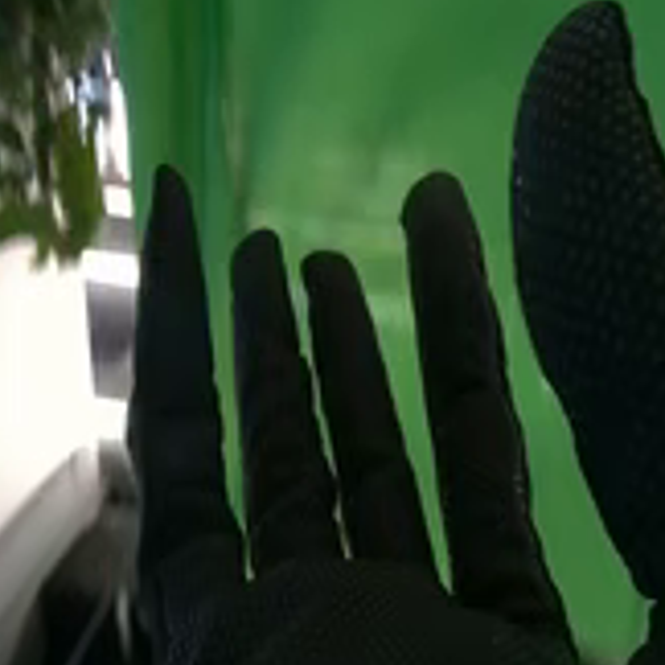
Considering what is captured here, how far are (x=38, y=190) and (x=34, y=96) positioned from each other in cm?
27.9

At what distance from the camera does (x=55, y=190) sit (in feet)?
8.753

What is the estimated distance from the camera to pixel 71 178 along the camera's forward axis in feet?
8.818

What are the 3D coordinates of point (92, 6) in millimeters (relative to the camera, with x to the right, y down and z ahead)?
(-1198, -920, 2445)

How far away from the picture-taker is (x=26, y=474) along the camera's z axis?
300.3 centimetres

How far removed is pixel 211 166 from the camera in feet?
4.102

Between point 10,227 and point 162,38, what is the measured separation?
1.879 meters

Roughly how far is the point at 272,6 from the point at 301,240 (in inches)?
12.96

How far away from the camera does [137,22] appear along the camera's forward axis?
1190 millimetres

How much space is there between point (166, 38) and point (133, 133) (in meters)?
0.164

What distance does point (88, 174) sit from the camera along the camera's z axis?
2715 millimetres

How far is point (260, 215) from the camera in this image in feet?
4.143

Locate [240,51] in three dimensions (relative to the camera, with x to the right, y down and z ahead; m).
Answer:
(-0.226, -0.392, 1.184)

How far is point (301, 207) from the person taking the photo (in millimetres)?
1233

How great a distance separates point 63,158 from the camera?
265.7 centimetres

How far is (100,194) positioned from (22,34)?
21.73 inches

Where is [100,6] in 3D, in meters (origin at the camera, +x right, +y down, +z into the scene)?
(-1.158, -0.921, 2.444)
